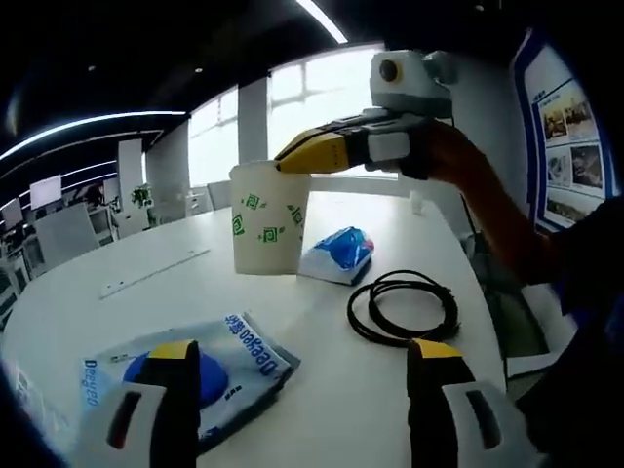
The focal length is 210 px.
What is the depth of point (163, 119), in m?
3.40
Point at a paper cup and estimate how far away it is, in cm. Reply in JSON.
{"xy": [269, 197], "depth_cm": 14.1}
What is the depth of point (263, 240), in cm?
14.4
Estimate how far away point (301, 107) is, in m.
2.32
